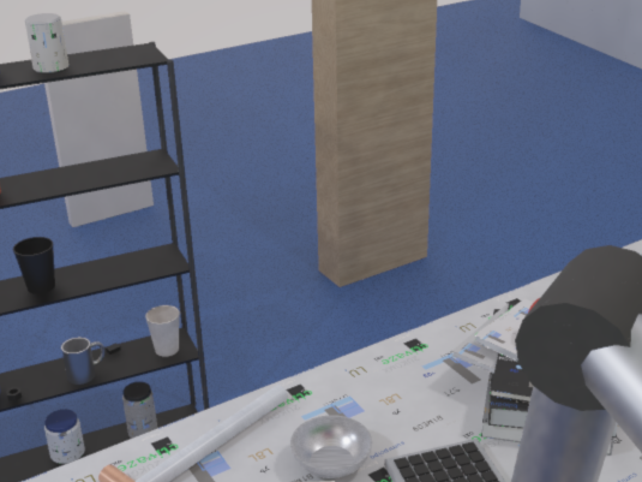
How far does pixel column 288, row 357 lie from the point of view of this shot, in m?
2.85 m
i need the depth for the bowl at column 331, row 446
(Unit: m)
1.23 m
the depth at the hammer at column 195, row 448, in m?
1.20 m
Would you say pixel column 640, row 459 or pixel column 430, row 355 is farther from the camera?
Pixel column 430, row 355
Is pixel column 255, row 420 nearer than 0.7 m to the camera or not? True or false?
False
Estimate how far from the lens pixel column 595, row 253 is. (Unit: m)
0.53 m
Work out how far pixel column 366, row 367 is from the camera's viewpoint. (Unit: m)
1.39 m
